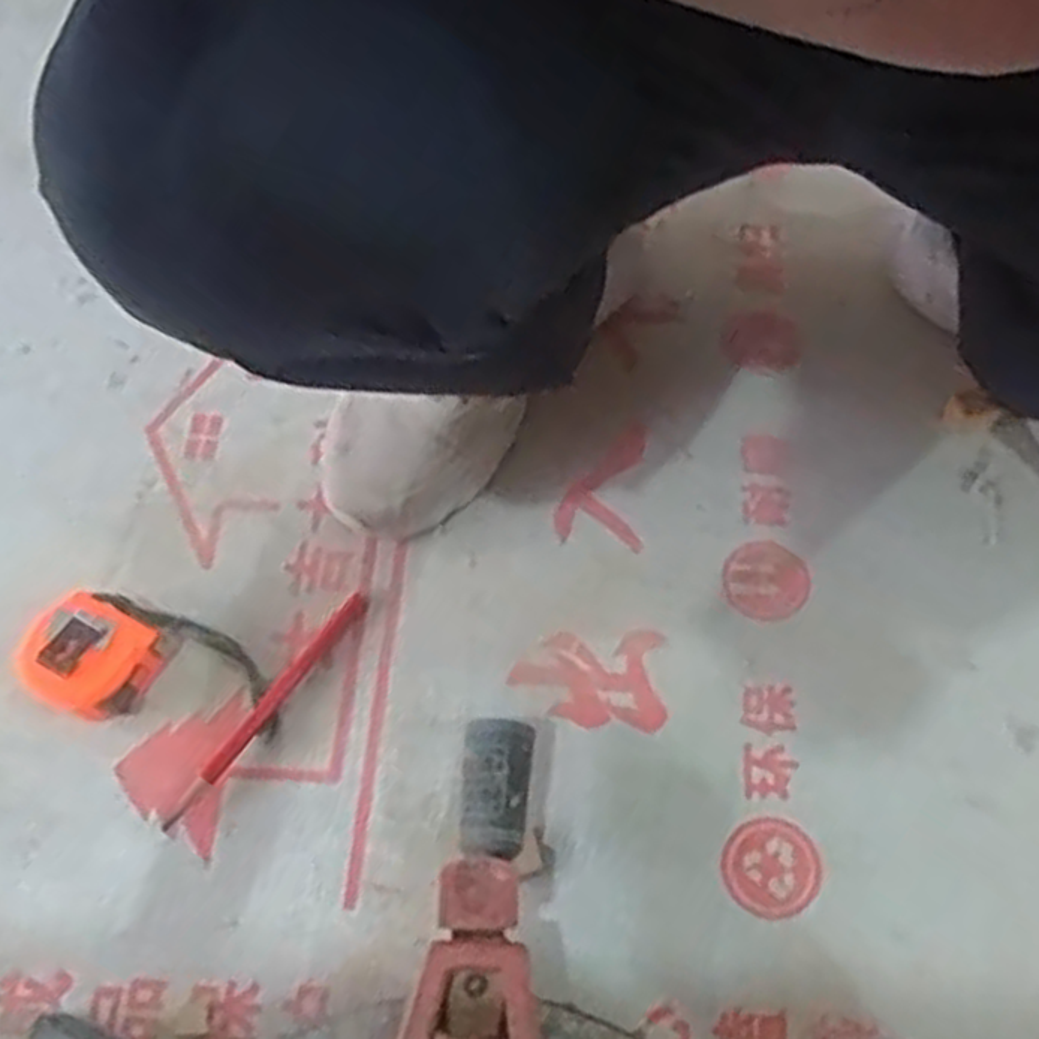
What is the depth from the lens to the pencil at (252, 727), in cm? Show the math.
Opposite edges: (363, 592), (165, 831)
True size across the line of sight ≈ 17.8 cm
Size in pixels = √((363 - 165)² + (831 - 592)²) = 310 px
Focal length ≈ 1090 px
Depth = focal length × true size / size in pixels = 1090 × 17.8 / 310 = 62.6 cm
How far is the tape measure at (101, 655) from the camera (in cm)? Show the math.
Opposite edges: (29, 624), (147, 693)
True size across the line of sight ≈ 7.6 cm
Size in pixels = √((147 - 29)² + (693 - 624)²) = 137 px
Depth = focal length × true size / size in pixels = 1090 × 7.6 / 137 = 60.5 cm
